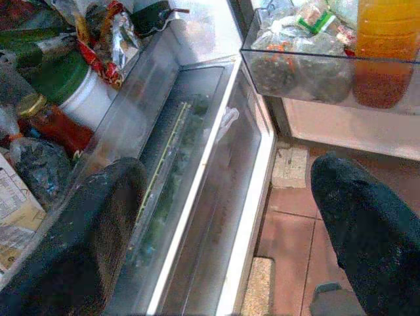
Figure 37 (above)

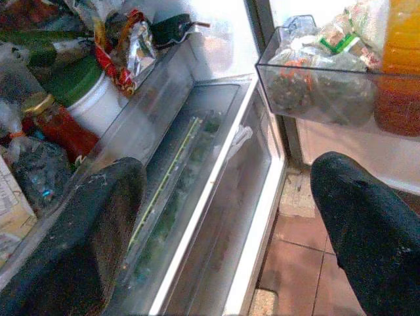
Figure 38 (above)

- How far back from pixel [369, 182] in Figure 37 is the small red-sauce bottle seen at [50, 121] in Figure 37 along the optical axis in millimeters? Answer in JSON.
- {"value_mm": 273}
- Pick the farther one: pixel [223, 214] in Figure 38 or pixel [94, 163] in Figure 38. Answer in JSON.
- {"value": "pixel [223, 214] in Figure 38"}
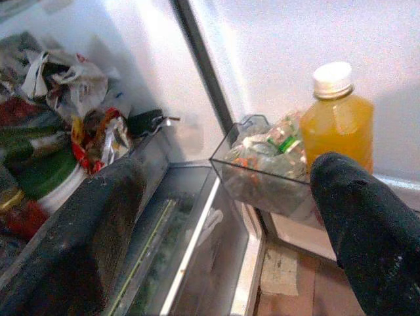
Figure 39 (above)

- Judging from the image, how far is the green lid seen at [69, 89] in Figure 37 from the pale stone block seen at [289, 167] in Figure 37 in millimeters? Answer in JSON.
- {"value_mm": 574}
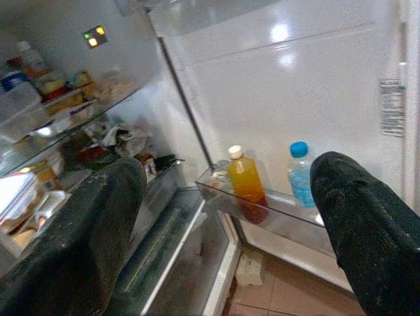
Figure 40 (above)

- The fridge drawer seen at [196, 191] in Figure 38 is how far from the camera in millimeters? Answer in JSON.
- {"value_mm": 415}
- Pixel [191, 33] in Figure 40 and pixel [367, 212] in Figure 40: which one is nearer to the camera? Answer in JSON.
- {"value": "pixel [367, 212] in Figure 40"}
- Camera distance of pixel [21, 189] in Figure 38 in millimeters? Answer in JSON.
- {"value_mm": 301}
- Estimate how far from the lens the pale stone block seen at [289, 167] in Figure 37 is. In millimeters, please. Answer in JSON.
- {"value_mm": 744}
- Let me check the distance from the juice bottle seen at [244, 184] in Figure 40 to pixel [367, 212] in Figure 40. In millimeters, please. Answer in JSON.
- {"value_mm": 521}
